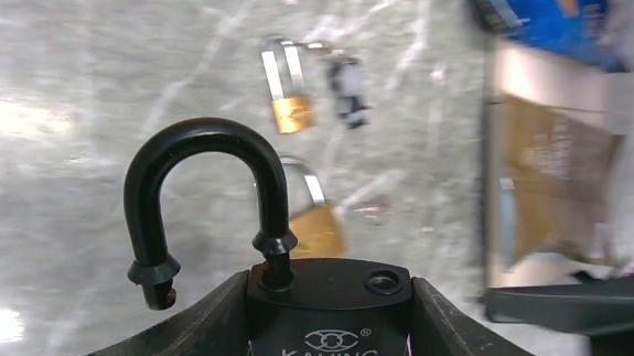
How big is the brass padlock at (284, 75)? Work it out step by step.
Real span ~ 7.3 cm
Opposite edges: (275, 37), (297, 130)
Span in the image = sqrt((297 - 275)**2 + (130 - 37)**2) = 96 px
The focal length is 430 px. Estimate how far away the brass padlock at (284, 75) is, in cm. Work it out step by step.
Distance from the camera = focal length * real span / span in the image = 430 * 7.3 / 96 = 32.7 cm
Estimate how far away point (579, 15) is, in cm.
47.6
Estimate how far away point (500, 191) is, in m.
0.465
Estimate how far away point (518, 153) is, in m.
0.475
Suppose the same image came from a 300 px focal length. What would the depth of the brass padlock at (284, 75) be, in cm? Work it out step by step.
Distance from the camera = focal length * real span / span in the image = 300 * 7.3 / 96 = 22.8 cm
